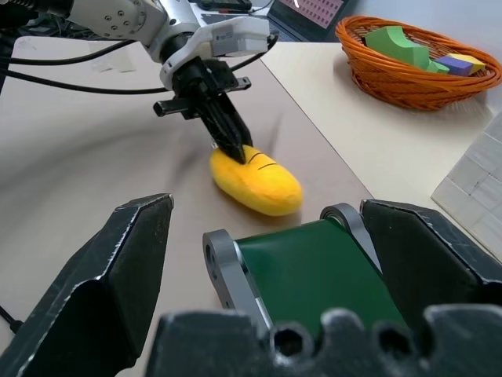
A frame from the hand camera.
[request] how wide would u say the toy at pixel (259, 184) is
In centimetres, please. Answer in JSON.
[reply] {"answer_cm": 5.1}
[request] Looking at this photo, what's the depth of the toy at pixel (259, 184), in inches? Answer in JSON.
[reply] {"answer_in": 10.8}
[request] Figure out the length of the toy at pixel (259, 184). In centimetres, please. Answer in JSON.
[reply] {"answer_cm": 10.0}
